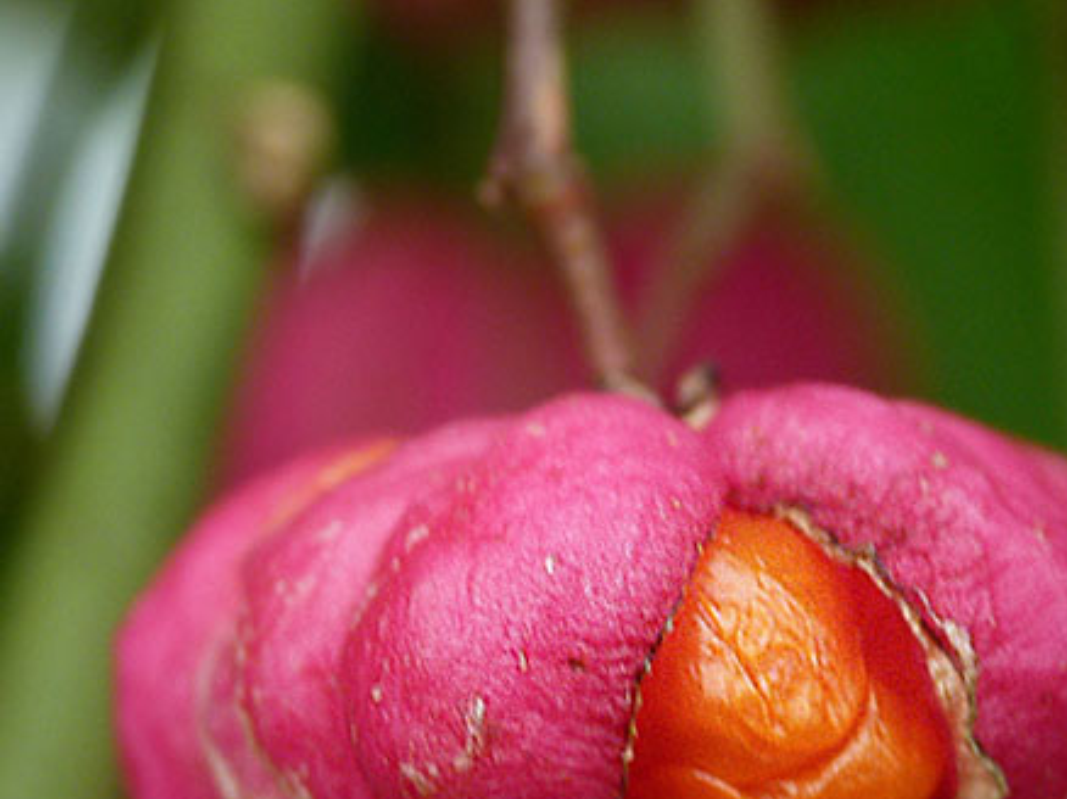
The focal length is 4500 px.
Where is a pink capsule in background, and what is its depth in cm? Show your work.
Position in the image: (512, 330)
Endpoints: (249, 349), (873, 286)
Apparent span = sqrt((873 - 249)^2 + (349 - 286)^2) = 627 px
True span: about 1.2 cm
Distance = focal length * true span / apparent span = 4500 * 1.2 / 627 = 8.6 cm
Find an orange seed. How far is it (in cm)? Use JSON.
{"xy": [783, 734], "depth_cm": 5.4}
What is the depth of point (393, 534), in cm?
5.5
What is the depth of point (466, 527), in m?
0.054
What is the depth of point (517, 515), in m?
0.053
